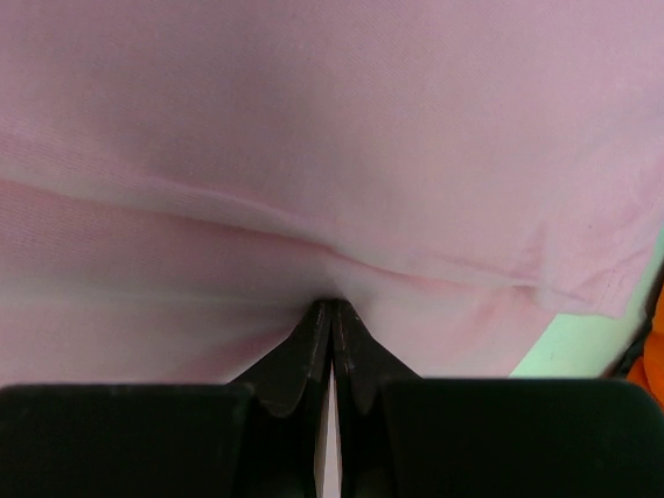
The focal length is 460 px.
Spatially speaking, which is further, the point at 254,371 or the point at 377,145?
the point at 377,145

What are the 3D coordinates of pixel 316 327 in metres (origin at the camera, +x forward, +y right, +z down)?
(0.114, -0.004, 0.019)

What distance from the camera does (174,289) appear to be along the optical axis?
0.12 metres

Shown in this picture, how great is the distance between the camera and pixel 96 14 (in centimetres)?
8.6

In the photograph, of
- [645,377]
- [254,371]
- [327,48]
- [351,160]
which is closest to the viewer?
[254,371]

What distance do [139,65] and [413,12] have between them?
0.220 ft

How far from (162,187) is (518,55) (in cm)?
11.0

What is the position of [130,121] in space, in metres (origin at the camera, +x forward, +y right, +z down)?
(0.099, -0.044, -0.028)

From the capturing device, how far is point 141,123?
0.10 meters

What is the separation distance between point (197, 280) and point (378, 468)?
0.10m

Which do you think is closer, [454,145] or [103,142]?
[103,142]

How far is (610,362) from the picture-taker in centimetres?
33.2

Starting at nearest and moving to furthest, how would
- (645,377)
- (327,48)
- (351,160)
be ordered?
(327,48)
(351,160)
(645,377)

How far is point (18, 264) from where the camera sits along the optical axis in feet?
0.33

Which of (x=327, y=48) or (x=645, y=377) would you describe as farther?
(x=645, y=377)

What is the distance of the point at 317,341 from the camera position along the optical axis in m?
0.10

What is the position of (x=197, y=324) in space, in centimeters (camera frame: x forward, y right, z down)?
(13.6, -4.0, 2.3)

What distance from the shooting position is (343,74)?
114 mm

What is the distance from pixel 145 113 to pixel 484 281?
0.481 ft

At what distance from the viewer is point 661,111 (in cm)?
18.9

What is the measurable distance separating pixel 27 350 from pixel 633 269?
28.3cm

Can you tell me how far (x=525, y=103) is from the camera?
15.0 cm

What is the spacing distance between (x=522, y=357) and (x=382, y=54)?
197 mm
